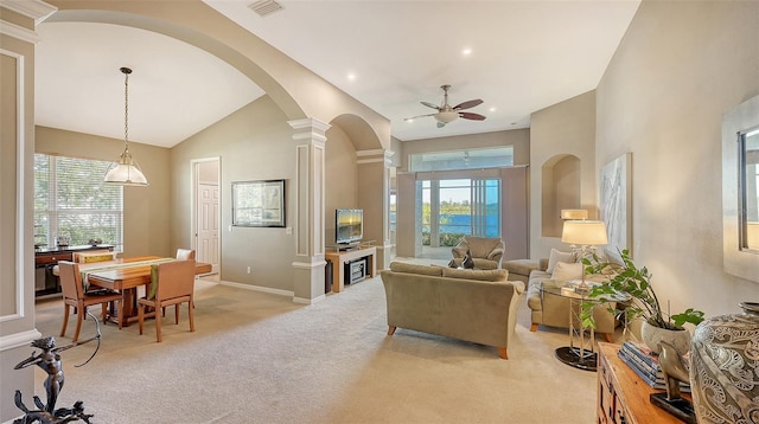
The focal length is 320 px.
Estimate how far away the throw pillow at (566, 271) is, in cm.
392.8
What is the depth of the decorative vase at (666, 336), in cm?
136.4
